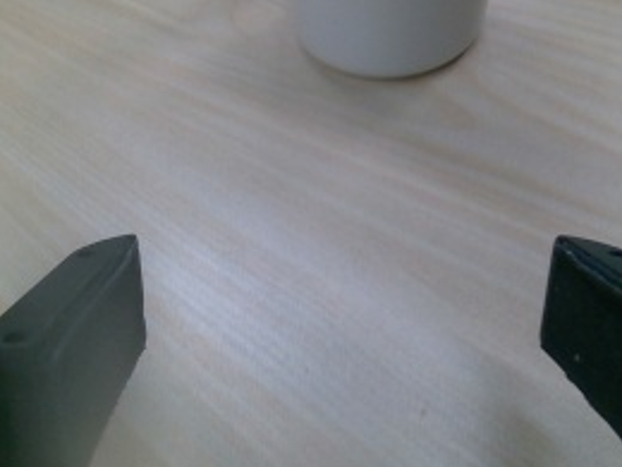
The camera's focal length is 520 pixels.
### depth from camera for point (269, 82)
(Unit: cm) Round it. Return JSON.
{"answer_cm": 19}

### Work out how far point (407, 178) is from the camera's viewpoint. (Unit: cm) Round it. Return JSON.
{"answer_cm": 16}

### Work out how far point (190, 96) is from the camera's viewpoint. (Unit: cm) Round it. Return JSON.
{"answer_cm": 19}

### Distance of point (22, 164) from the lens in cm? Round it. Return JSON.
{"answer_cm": 18}

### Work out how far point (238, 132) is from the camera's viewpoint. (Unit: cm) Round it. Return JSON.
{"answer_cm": 18}

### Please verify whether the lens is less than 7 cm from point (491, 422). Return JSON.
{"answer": false}

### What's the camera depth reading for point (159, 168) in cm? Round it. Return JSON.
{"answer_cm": 17}

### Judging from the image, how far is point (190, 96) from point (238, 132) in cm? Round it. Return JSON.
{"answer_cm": 3}

